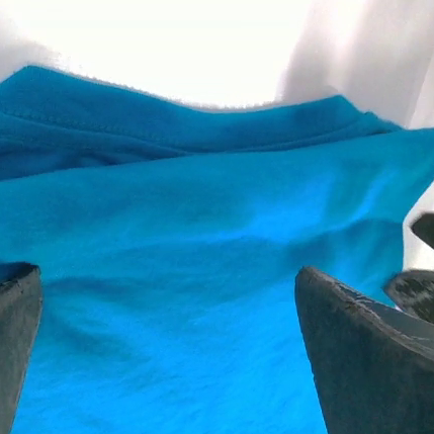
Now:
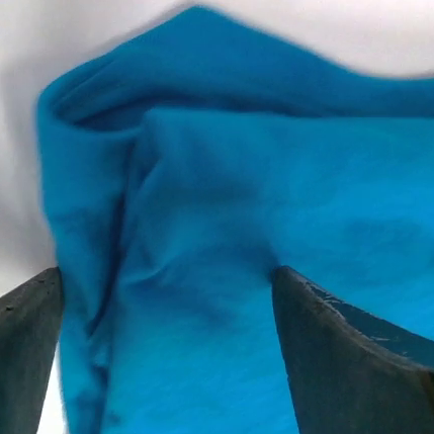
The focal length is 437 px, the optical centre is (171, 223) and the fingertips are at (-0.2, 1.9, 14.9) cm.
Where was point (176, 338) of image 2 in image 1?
[42, 364]
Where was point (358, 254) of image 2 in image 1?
[210, 273]
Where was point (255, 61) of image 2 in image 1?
[96, 109]
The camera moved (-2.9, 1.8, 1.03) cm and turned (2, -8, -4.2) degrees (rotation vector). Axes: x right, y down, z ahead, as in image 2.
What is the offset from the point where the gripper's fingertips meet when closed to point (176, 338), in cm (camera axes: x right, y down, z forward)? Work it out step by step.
In image 1: (42, 364)
Lens distortion: small
With the camera's turn undone = (42, 364) rotated by (-2, 8, 4.2) degrees = (95, 369)
Disparity in x = 95 - 176 = -81 px
Pixels from centre = 95 - 171 = -76 px
Depth = (focal length * move right - pixels from centre * move ahead) / disparity = (437 * (-2.9) - (-76) * 1.03) / (-81) = (-1267.3 - (-78.28)) / (-81) = -1189.02 / (-81) = 14.7 cm
Right of the camera = (x - centre x) * depth / focal length = (176 - 171) * 14.7 / 437 = 0.2 cm
Down from the camera = (y - centre y) * depth / focal length = (338 - 223) * 14.7 / 437 = 3.9 cm
From the fingertips = (right, down, depth) - fingertips = (0.2, 3.9, 14.7) - (-0.2, 1.9, 14.9) = (0.4, 2.0, -0.2) cm
Between the fingers? maybe
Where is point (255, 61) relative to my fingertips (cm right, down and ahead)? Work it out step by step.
In image 1: (96, 109)
Lens distortion: small
With the camera's turn undone = (96, 109) rotated by (-2, 8, 4.2) degrees = (166, 124)
Disparity in x = 166 - 255 = -89 px
Pixels from centre = 166 - 171 = -5 px
Depth = (focal length * move right - pixels from centre * move ahead) / disparity = (437 * (-2.9) - (-5) * 1.03) / (-89) = (-1267.3 - (-5.15)) / (-89) = -1262.15 / (-89) = 14.2 cm
Right of the camera = (x - centre x) * depth / focal length = (255 - 171) * 14.2 / 437 = 2.7 cm
Down from the camera = (y - centre y) * depth / focal length = (61 - 223) * 14.2 / 437 = -5.3 cm
From the fingertips = (right, down, depth) - fingertips = (2.7, -5.3, 14.2) - (-0.2, 1.9, 14.9) = (2.9, -7.2, -0.7) cm
Between the fingers? no
